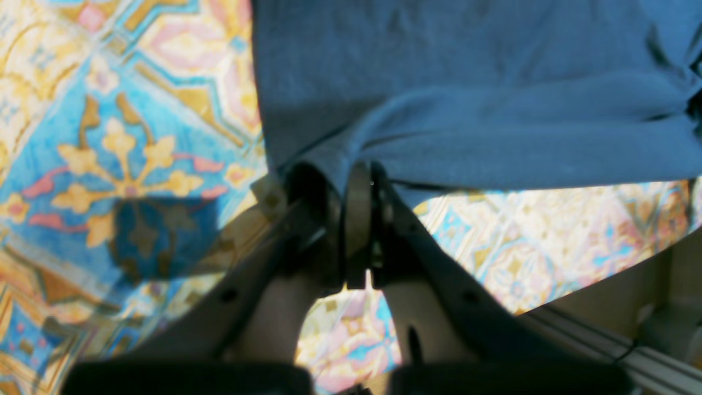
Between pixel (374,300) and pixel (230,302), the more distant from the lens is pixel (374,300).
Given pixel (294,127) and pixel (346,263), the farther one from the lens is pixel (294,127).
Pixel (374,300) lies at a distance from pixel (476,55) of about 170 mm.
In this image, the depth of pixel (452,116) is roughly 188 mm.
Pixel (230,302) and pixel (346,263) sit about 44 mm from each other.
